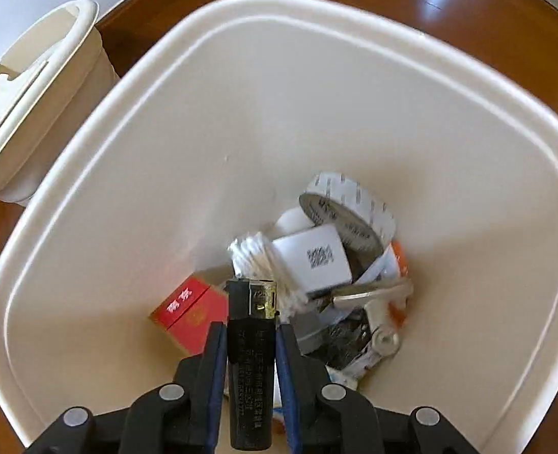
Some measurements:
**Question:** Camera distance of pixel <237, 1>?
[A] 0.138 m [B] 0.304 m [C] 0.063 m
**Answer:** [A] 0.138 m

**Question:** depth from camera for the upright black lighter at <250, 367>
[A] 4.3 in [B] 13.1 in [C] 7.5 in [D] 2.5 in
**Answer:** [A] 4.3 in

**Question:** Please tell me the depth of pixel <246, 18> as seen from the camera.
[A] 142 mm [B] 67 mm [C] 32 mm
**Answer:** [A] 142 mm

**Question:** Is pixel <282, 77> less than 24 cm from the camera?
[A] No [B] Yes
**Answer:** [B] Yes

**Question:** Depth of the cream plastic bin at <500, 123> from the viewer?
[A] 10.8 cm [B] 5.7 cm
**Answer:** [A] 10.8 cm

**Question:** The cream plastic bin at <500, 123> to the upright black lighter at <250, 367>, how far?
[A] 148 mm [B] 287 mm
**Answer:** [A] 148 mm

